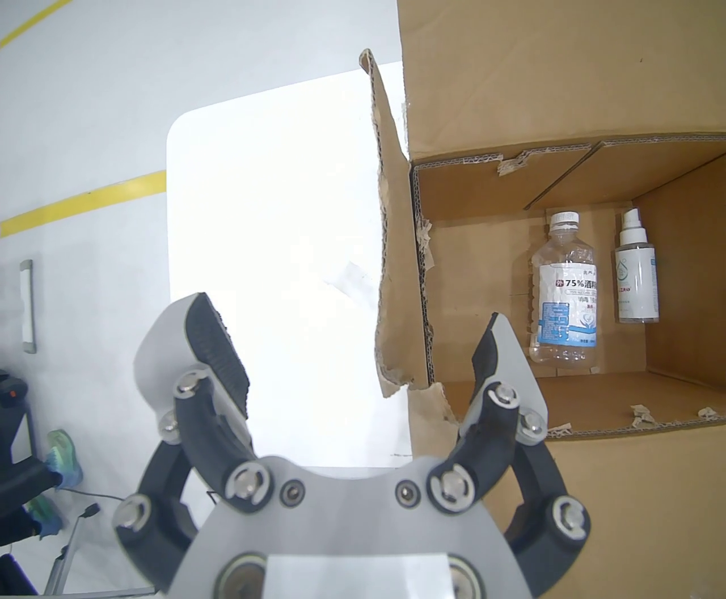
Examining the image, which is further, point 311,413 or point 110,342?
point 110,342

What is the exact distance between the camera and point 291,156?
1.362 feet

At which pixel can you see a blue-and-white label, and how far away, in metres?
[564, 289], 0.293 metres

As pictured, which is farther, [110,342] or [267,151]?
[110,342]

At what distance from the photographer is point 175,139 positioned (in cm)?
44.9

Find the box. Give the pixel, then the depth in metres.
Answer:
(476, 303), 0.363 metres

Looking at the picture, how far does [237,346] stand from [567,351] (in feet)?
1.44

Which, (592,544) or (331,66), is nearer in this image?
(592,544)

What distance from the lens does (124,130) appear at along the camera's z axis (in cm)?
119.4

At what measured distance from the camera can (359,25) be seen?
1.03 m

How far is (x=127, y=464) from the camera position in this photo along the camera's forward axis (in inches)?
44.19

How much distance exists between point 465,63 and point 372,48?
1169 mm

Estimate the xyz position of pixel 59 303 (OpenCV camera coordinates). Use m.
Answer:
(-1.421, 0.013, 1.217)

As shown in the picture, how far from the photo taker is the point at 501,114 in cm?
20.5

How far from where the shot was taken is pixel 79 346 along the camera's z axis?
3.889 ft

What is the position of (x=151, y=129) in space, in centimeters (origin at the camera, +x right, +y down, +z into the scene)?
(-91.9, -78.0, 116.8)

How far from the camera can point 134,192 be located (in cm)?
117.1

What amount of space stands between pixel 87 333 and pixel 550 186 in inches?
67.70

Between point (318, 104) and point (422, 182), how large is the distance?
274 millimetres

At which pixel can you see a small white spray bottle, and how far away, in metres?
[637,269], 0.298 metres
